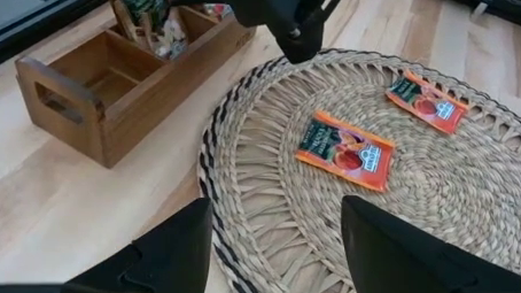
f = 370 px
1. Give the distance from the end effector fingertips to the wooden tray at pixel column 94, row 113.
My estimate: 16.1 centimeters.
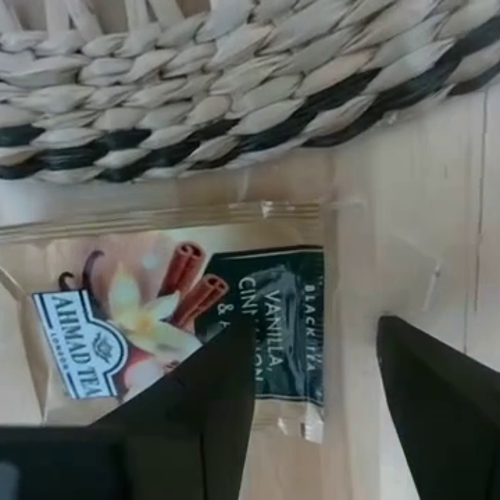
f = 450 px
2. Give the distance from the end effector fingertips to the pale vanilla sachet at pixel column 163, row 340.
My estimate: 3.7 centimeters.
